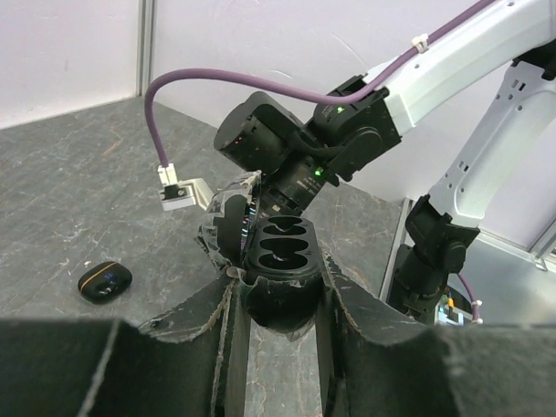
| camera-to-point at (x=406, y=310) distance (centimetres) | 49.6 |
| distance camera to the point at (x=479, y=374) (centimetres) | 2.9 |
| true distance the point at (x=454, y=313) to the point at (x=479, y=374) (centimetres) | 58.6 |
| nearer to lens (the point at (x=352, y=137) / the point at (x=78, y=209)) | point at (x=352, y=137) |
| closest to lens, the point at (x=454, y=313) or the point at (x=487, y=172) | point at (x=487, y=172) |
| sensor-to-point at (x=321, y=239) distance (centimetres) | 60.8 |
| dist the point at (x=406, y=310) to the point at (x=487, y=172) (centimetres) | 21.5 |
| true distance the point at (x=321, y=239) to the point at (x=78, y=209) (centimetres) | 37.7 |
